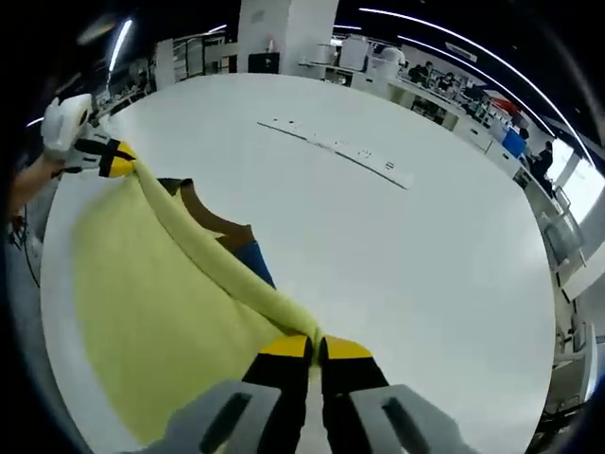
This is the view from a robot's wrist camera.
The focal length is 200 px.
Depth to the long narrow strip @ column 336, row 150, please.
about 27.7 cm

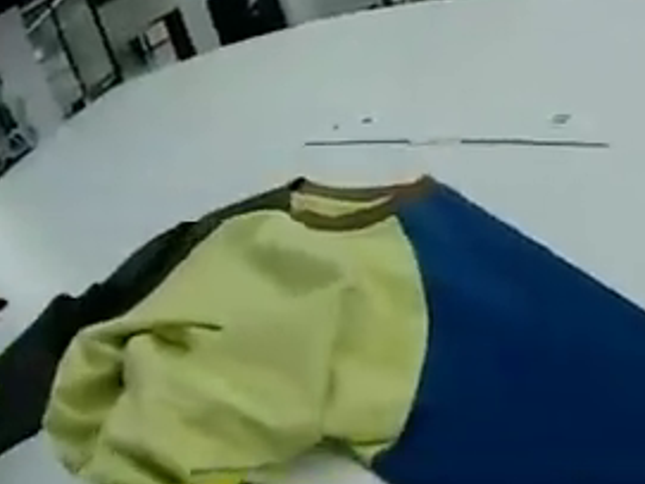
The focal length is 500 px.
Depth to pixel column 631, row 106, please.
about 35.8 cm

